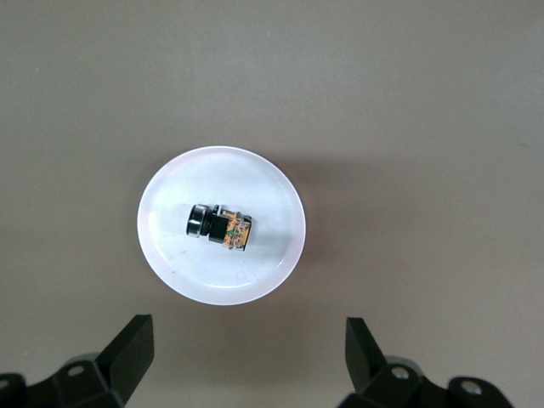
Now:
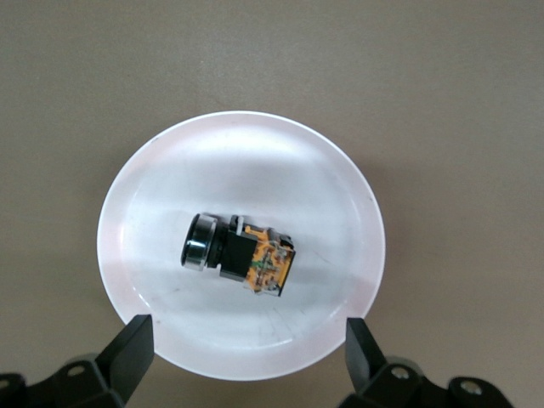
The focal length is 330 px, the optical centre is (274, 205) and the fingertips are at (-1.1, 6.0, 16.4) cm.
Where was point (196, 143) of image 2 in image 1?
[192, 163]
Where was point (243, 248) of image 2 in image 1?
[221, 223]
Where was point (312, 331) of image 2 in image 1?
[267, 276]
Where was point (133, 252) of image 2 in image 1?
[158, 230]
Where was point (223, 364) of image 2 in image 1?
[214, 296]
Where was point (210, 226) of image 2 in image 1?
[202, 211]
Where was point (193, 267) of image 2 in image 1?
[193, 235]
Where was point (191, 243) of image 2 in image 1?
[191, 222]
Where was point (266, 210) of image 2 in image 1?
[235, 201]
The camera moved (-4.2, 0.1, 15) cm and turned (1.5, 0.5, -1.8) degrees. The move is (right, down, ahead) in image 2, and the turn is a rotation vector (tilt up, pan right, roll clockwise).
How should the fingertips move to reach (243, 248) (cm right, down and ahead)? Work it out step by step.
In image 1: (221, 223)
Lens distortion: small
With the camera's turn undone = (221, 223) rotated by (-1.5, -0.5, 1.8) degrees = (217, 230)
Shift in x = 217 − 243 = -26 px
Pixels from centre = 217 − 274 = -57 px
Depth = (focal length × move right − pixels from centre × move ahead) / shift = (330 × (-4.2) − (-57) × 15) / (-26) = (-1386 − (-855)) / (-26) = -531 / (-26) = 20.4 cm
Right of the camera = (x − centre x) × depth / focal length = (243 − 274) × 20.4 / 330 = -1.9 cm
Down from the camera = (y − centre y) × depth / focal length = (248 − 205) × 20.4 / 330 = 2.7 cm
Offset = (right, down, depth) − fingertips = (-1.9, 2.7, 20.4) − (-1.1, 6.0, 16.4) = (-0.8, -3.3, 4.0) cm
Would closing now pinch that exact spot? no
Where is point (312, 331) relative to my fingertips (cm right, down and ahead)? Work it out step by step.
In image 1: (267, 276)
Lens distortion: small
With the camera's turn undone = (267, 276) rotated by (-1.5, -0.5, 1.8) degrees = (262, 285)
Shift in x = 262 − 312 = -50 px
Pixels from centre = 262 − 274 = -12 px
Depth = (focal length × move right − pixels from centre × move ahead) / shift = (330 × (-4.2) − (-12) × 15) / (-50) = (-1386 − (-180)) / (-50) = -1206 / (-50) = 24.1 cm
Right of the camera = (x − centre x) × depth / focal length = (312 − 274) × 24.1 / 330 = 2.8 cm
Down from the camera = (y − centre y) × depth / focal length = (331 − 205) × 24.1 / 330 = 9.2 cm
Offset = (right, down, depth) − fingertips = (2.8, 9.2, 24.1) − (-1.1, 6.0, 16.4) = (3.9, 3.2, 7.7) cm
Would closing now pinch that exact spot? no
